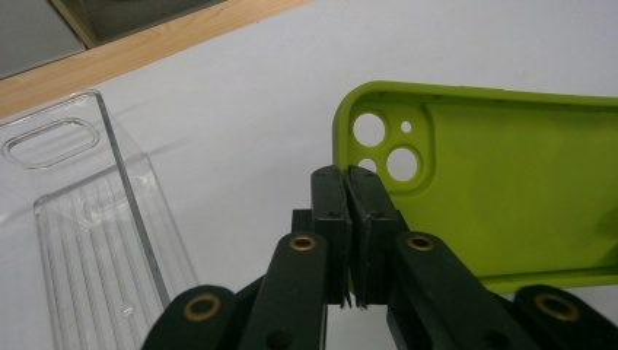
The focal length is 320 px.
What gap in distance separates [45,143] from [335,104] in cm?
26.9

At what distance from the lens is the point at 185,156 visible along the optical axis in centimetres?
27.3

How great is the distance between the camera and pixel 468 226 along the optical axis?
0.102m

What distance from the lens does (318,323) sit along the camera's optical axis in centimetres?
5.2

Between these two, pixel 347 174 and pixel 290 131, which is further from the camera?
pixel 290 131

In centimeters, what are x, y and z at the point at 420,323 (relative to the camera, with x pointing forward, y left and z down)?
(6.4, -2.2, 3.0)

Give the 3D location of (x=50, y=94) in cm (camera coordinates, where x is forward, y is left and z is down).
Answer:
(34.9, 29.0, -9.0)

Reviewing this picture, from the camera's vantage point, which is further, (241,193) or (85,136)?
(85,136)

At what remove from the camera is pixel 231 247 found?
0.230m

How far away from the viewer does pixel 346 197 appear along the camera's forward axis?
3.56 inches

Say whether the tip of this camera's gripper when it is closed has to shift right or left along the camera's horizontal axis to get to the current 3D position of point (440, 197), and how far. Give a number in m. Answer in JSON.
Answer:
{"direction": "right", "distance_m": 0.032}

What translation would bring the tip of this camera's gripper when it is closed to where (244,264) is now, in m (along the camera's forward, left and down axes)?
(0.110, 0.056, 0.056)

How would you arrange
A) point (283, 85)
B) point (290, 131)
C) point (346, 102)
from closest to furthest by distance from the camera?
point (346, 102) < point (290, 131) < point (283, 85)

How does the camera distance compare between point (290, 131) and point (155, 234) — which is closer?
point (155, 234)

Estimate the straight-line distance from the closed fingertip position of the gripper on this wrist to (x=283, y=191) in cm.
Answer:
14.2

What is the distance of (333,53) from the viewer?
33.2 centimetres

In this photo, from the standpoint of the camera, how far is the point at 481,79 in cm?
30.3

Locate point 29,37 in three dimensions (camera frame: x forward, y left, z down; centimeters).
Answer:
(111.3, 99.4, -48.9)

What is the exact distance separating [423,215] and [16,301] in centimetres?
27.7

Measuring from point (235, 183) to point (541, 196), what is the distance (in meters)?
0.205

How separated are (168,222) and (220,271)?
5.9cm

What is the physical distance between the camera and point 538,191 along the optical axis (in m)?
0.110

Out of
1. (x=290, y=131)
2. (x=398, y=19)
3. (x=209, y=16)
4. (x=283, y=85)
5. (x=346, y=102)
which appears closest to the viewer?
(x=346, y=102)

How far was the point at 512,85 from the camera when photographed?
29.7 cm

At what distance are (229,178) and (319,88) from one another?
125 millimetres

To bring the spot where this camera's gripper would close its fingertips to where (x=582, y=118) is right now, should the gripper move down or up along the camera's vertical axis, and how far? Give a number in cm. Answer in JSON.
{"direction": "up", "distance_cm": 2.8}

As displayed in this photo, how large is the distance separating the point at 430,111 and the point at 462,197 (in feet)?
0.097
